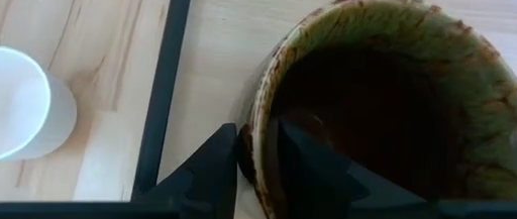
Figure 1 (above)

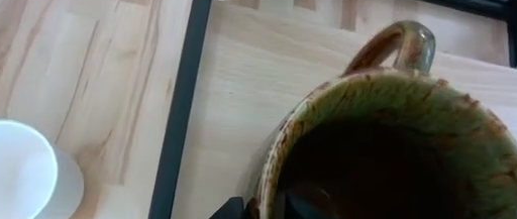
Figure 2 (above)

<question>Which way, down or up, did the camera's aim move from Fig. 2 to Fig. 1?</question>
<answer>down</answer>
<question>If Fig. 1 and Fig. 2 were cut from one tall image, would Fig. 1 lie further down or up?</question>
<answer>down</answer>
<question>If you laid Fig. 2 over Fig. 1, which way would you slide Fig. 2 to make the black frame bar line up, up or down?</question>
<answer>up</answer>
